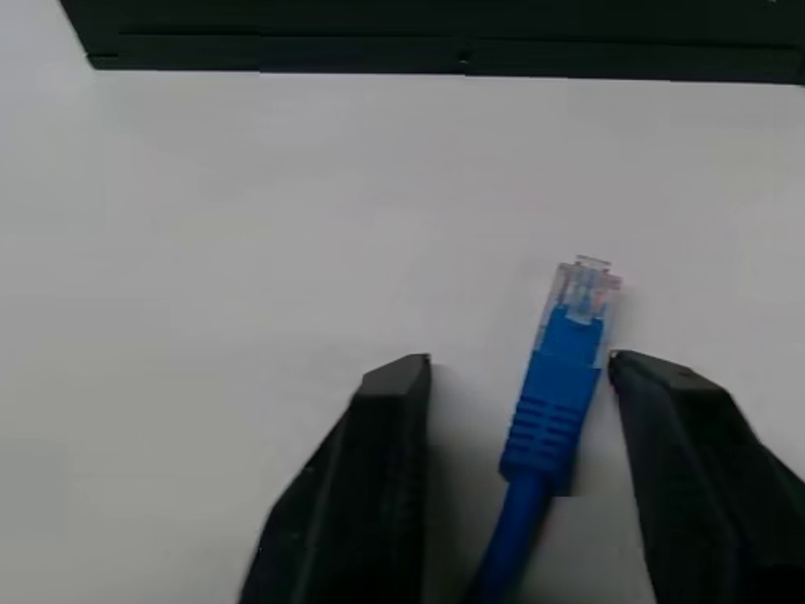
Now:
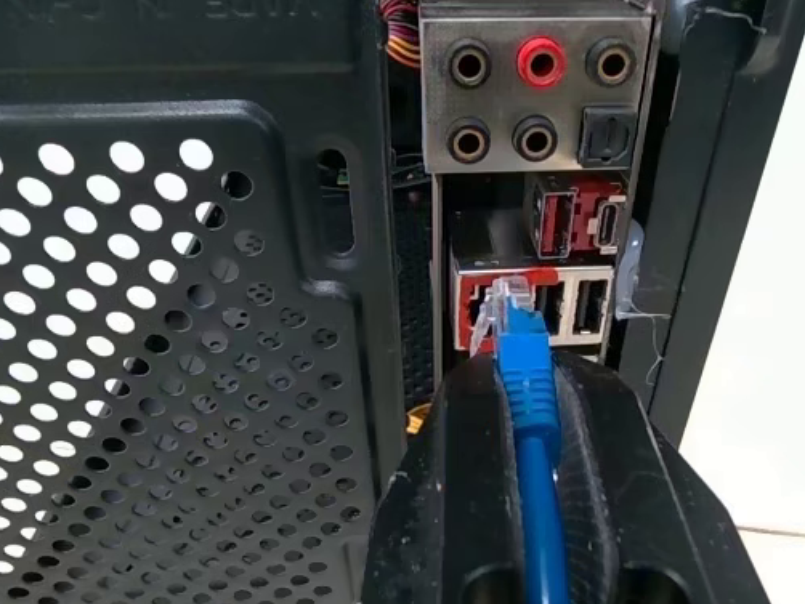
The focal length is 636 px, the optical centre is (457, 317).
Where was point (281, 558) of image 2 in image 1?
out of view
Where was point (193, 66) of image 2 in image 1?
out of view
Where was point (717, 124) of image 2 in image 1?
out of view
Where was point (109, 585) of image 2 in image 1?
out of view
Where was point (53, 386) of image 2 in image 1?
out of view
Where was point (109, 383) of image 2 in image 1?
out of view
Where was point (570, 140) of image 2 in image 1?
out of view
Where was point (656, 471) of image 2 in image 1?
on the gripper
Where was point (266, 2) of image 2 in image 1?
out of view
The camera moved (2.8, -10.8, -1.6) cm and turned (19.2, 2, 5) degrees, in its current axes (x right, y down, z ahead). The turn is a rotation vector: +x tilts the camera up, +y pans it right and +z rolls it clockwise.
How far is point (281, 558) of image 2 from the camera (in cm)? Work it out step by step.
In image 1: out of view, so can't triangulate
Depth ≈ 16.4 cm
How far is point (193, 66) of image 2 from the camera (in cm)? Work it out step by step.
In image 1: out of view, so can't triangulate
Depth ≈ 9.8 cm
